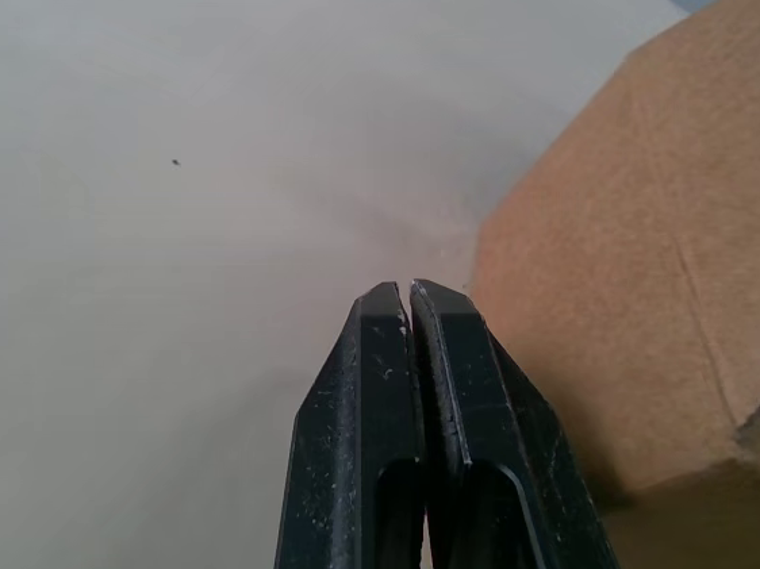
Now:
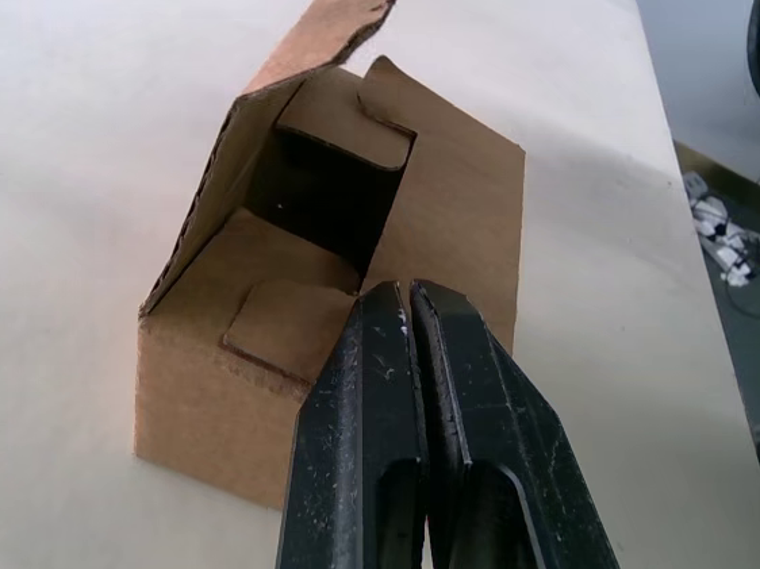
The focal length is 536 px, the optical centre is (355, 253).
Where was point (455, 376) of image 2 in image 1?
on the gripper
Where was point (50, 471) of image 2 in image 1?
out of view
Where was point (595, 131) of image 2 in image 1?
hidden
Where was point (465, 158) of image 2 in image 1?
out of view
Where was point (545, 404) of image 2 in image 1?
on the gripper
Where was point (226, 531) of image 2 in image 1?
out of view
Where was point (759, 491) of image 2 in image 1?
out of view
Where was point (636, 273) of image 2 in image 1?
out of view
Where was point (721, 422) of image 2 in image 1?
out of view
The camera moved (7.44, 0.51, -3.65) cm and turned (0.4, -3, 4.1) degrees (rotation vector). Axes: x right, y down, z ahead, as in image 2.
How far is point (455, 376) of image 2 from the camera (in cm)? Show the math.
In image 1: it moves with the camera, so can't triangulate
Depth by eye ≈ 6.5 cm
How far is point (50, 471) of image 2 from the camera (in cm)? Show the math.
In image 1: out of view, so can't triangulate
Depth by eye ≈ 11.7 cm
